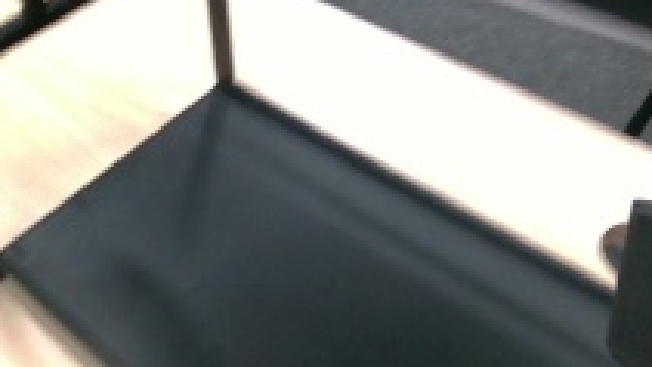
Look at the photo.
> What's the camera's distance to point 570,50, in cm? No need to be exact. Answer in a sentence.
Along the camera's viewing axis, point 570,50 is 169 cm out.
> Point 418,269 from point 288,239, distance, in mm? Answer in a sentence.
Point 288,239 lies at a distance from point 418,269 of about 73 mm.
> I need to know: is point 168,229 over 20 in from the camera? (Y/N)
N
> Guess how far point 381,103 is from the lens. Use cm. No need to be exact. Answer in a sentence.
The range from the camera to point 381,103 is 47 cm.
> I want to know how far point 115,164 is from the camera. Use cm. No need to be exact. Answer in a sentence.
The distance from the camera to point 115,164 is 42 cm.
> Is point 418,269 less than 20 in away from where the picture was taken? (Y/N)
Y
